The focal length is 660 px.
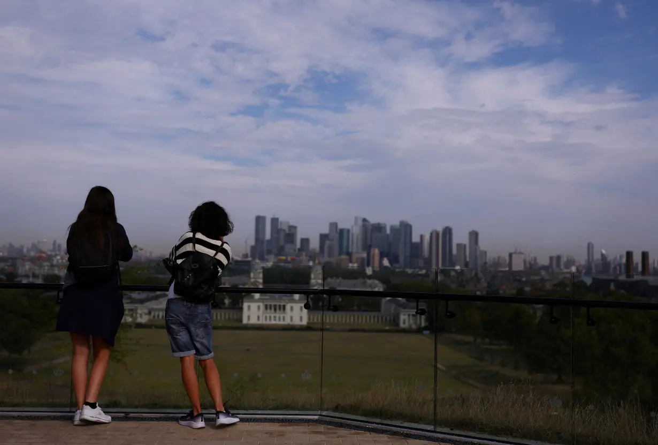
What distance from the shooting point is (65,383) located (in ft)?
17.8

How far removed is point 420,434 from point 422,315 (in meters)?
0.87

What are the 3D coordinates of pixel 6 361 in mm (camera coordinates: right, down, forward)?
(-2761, 1187, 5656)

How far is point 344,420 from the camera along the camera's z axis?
5.17 meters

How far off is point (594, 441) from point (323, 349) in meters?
2.07

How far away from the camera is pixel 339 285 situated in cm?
533

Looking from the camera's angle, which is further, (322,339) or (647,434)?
(322,339)

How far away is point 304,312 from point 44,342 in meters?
2.28

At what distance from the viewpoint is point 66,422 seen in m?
5.07

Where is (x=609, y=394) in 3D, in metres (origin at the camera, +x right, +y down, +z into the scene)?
(1.92, 1.18, 4.52)

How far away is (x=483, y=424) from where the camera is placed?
488 centimetres

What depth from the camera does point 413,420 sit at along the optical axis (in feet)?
16.6

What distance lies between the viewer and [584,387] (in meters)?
4.57

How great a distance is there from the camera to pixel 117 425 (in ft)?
16.1

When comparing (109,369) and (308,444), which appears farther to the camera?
(109,369)

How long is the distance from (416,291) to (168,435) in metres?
2.10

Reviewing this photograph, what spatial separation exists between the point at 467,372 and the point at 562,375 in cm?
68

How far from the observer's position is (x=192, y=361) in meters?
4.91

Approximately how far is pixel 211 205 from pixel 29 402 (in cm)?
233

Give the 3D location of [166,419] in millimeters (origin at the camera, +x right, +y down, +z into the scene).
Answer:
(-1276, 1538, 5172)
